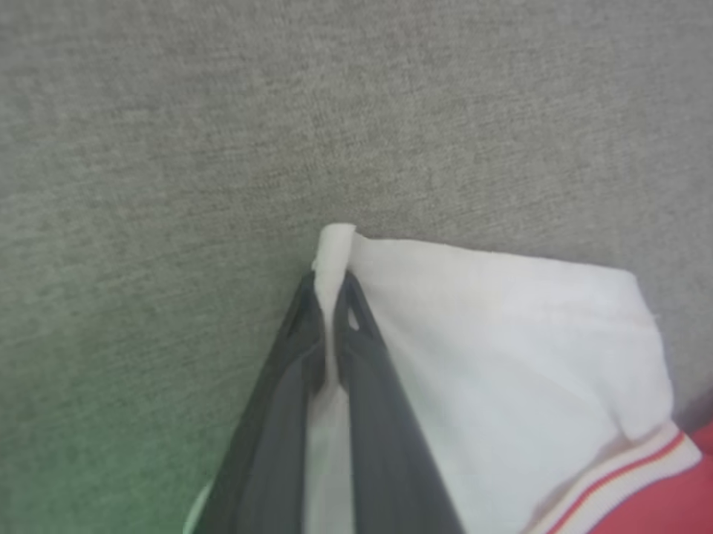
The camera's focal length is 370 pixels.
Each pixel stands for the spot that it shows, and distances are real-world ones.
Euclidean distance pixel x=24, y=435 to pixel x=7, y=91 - 7 cm
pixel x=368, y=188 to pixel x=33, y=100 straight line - 7 cm
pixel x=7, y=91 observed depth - 6 cm
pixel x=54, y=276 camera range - 7 cm
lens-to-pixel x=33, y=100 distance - 7 cm
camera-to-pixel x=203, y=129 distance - 8 cm
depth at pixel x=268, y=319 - 8 cm
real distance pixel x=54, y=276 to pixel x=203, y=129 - 4 cm
